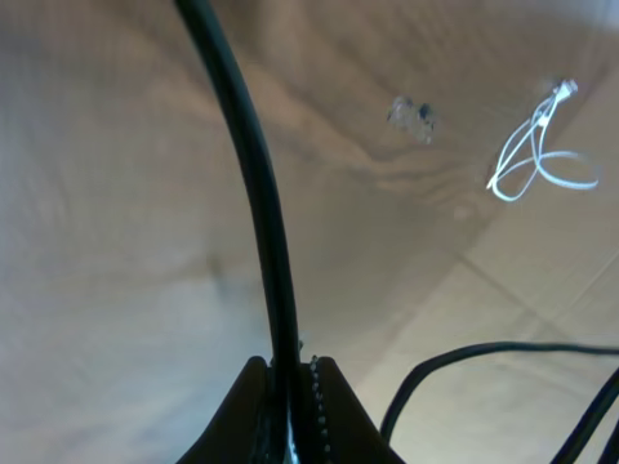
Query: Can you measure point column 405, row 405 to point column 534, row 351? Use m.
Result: about 0.234 m
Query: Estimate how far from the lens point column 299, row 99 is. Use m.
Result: about 0.174 m
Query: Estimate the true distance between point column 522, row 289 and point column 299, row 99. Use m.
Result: about 0.619 m
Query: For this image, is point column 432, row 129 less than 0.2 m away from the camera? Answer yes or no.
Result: no
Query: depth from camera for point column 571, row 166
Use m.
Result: about 0.651 m
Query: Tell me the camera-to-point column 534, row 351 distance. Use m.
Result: about 0.656 m
